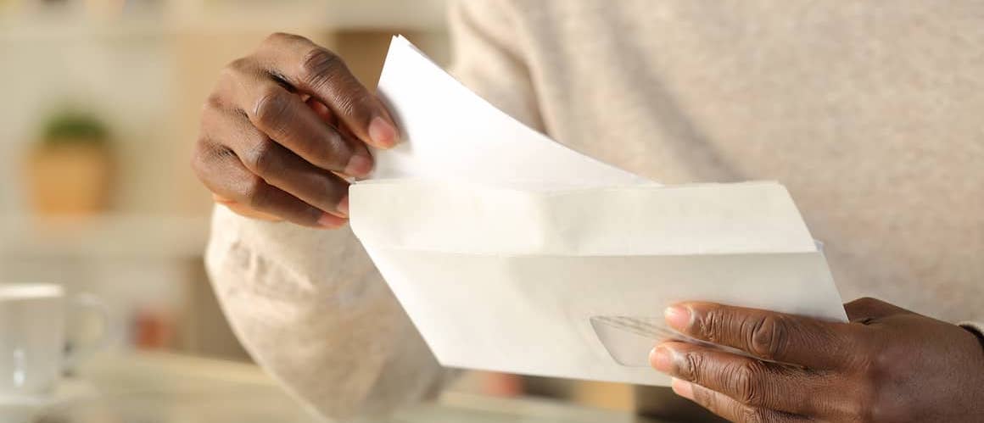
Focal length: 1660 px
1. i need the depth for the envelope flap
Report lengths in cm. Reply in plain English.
The estimated depth of the envelope flap from the camera is 76 cm.
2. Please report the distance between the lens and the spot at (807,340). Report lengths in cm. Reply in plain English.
The z-distance from the camera to the spot at (807,340) is 74 cm.
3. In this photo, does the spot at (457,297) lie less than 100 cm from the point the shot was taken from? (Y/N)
Y
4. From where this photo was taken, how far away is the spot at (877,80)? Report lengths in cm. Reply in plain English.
Relative to the camera, the spot at (877,80) sits at a depth of 114 cm.
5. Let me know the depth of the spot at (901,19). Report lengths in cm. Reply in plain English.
The spot at (901,19) sits 112 cm from the camera.
